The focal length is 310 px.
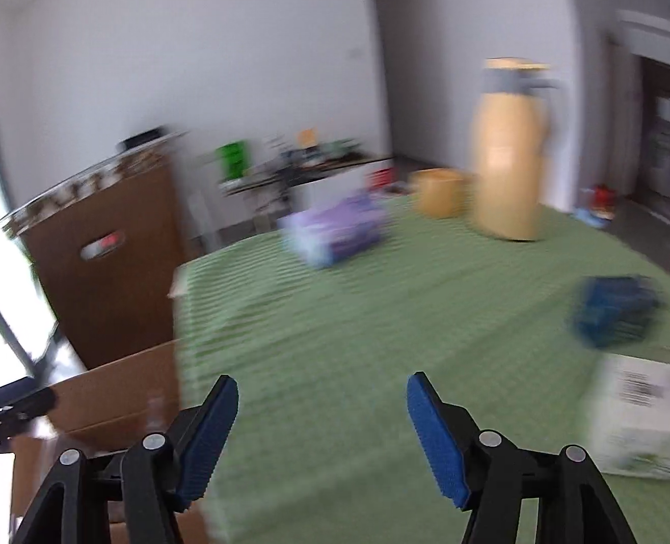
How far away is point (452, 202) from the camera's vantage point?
0.567 m

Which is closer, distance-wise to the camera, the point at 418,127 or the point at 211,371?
the point at 211,371

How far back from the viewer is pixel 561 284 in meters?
0.368

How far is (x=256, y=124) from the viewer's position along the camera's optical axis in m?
2.194

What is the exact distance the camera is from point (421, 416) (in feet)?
0.320

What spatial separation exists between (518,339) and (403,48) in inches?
163.85

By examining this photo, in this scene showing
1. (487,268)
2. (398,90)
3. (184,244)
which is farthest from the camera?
(398,90)

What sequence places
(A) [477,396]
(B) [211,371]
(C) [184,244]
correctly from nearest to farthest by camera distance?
(A) [477,396] → (B) [211,371] → (C) [184,244]

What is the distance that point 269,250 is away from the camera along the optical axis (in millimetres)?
524

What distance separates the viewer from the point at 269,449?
227 millimetres

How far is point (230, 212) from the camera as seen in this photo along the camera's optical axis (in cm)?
241.6

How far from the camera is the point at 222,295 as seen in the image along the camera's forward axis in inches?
16.65

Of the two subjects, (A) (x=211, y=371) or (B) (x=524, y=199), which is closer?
(A) (x=211, y=371)

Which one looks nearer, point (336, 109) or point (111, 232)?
point (111, 232)

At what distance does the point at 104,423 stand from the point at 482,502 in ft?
1.632

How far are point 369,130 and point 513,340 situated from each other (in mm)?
2693

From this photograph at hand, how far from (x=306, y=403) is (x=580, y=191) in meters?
3.102

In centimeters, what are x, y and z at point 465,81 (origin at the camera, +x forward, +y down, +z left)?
(269.8, -205.7, -139.4)

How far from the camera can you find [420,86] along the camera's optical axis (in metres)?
3.290

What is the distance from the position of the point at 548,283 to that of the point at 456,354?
0.685ft

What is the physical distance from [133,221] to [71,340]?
0.317 metres

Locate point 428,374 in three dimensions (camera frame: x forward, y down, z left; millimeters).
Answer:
(279, 96, -90)

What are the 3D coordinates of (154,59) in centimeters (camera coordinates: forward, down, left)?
(159.4, -157.0, 125.9)
